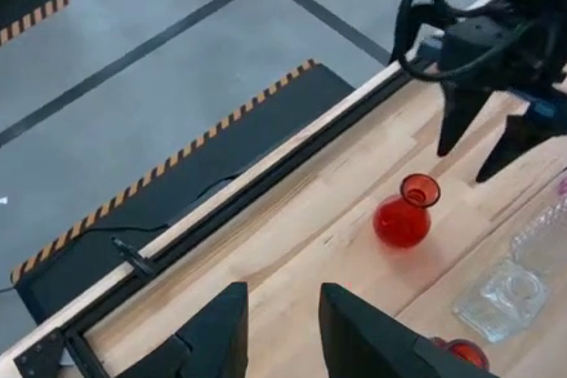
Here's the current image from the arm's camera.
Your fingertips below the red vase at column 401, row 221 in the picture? Yes.
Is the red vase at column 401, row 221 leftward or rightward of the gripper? Going by the photo, right.
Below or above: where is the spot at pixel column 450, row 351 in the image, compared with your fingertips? In the image, the spot at pixel column 450, row 351 is below the fingertips.
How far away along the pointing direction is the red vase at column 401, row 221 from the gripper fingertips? Around 0.368 meters forward.
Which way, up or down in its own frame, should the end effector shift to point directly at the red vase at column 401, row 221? Move the gripper down.
